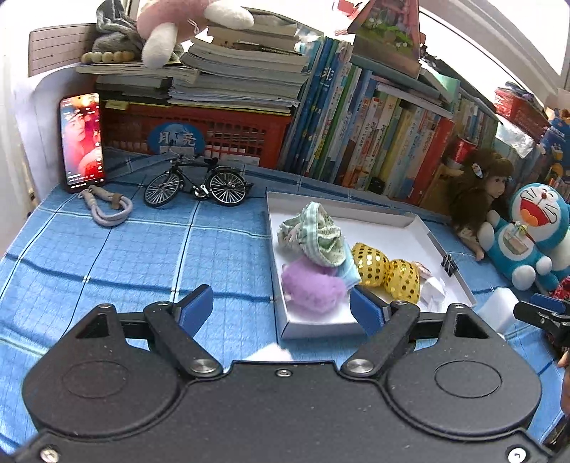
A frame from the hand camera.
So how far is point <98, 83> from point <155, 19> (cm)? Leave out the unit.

16.1

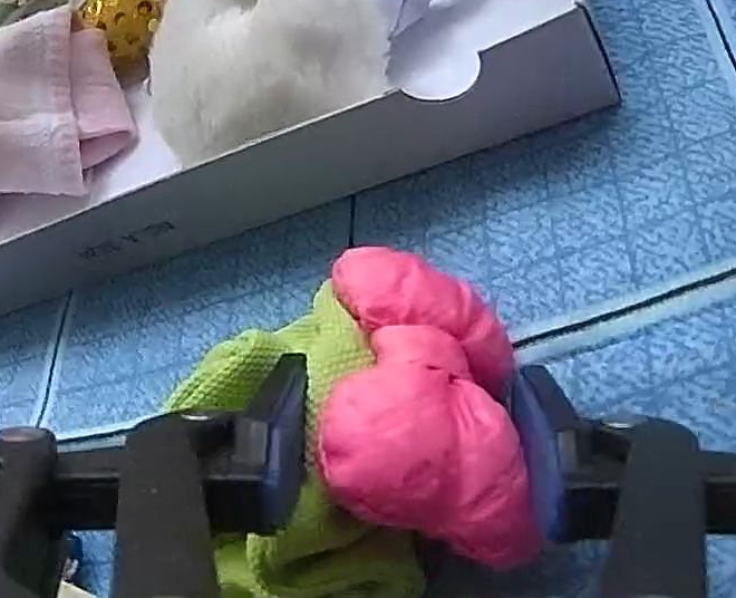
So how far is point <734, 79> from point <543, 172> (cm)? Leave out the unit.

5.5

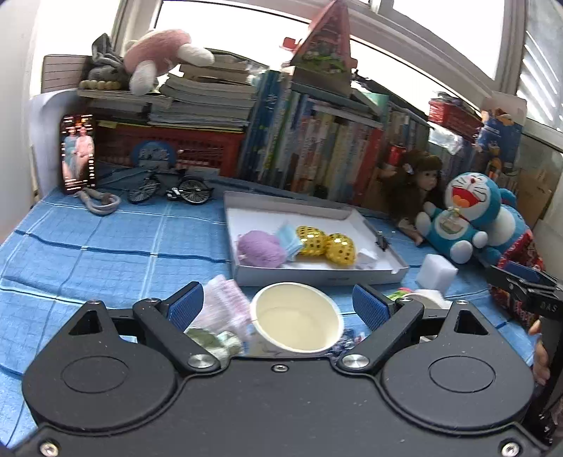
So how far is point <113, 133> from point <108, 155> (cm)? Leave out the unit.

5.4

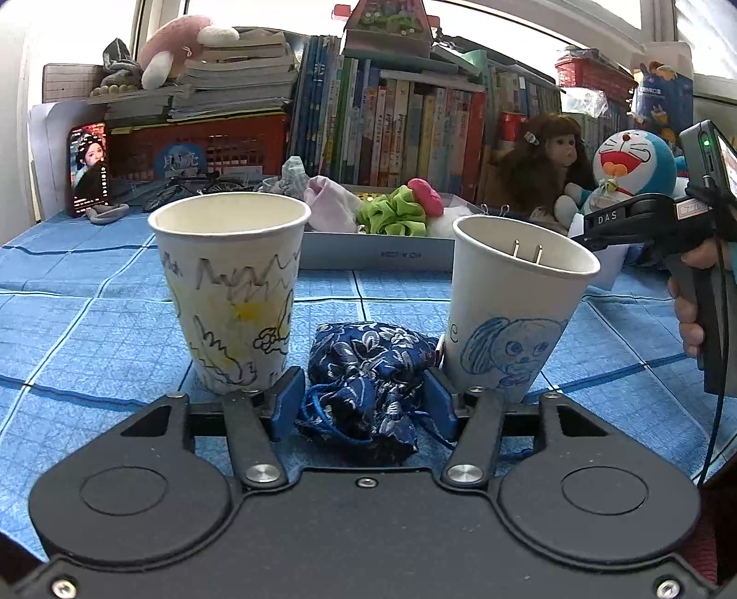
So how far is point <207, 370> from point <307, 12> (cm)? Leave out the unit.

83.1

